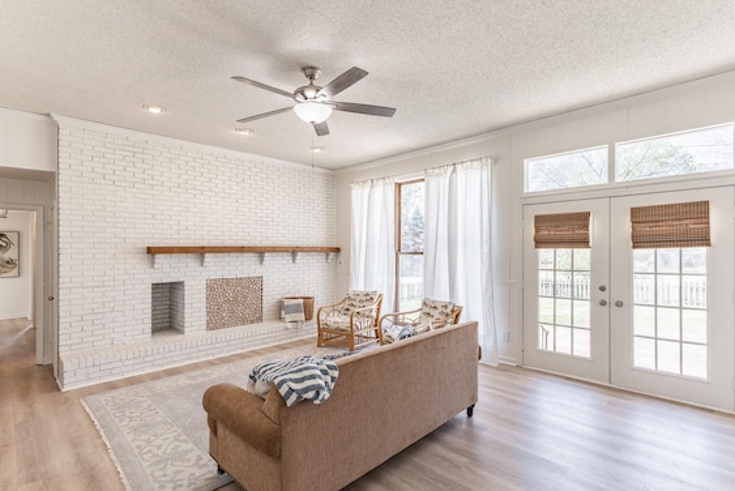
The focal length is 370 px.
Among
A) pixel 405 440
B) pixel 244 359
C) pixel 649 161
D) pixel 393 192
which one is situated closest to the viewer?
pixel 405 440

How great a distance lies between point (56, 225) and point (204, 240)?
1.63m

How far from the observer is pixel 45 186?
499 centimetres

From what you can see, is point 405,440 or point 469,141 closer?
point 405,440

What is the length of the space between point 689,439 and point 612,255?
177cm

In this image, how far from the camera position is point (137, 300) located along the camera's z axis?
461 centimetres

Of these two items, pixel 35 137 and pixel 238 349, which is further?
pixel 238 349

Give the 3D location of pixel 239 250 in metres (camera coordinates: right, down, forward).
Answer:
(-1.85, 0.07, 5.38)

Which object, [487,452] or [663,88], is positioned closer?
[487,452]

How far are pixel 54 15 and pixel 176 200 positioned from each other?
2.82 m

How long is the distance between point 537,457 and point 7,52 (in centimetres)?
484

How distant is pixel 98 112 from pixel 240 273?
8.65 feet

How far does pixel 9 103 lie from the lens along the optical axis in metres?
3.75

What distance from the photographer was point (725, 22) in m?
2.54

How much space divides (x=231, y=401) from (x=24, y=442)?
2.04 m

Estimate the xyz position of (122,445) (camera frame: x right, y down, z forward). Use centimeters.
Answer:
(-180, 147, 268)

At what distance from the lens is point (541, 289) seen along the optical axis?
4.44 meters

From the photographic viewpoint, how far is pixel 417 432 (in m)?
2.59

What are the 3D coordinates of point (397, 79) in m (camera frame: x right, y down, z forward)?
(0.26, -1.44, 3.29)

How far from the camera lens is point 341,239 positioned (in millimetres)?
6903

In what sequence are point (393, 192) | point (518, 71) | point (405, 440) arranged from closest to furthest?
1. point (405, 440)
2. point (518, 71)
3. point (393, 192)

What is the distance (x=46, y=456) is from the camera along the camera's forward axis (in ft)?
8.35

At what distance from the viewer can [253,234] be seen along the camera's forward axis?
230 inches
